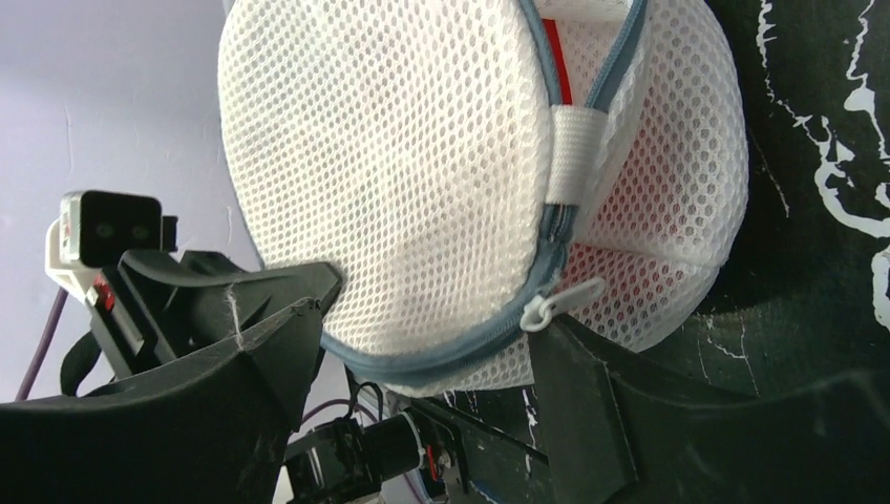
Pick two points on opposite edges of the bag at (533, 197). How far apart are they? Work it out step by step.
Physical span ≈ 19.5 cm
Opposite edges: (238, 197), (744, 197)
Apparent span = 744 - 238 = 506 px
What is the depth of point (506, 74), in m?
0.121
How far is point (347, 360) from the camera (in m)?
0.175
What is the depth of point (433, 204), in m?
0.147
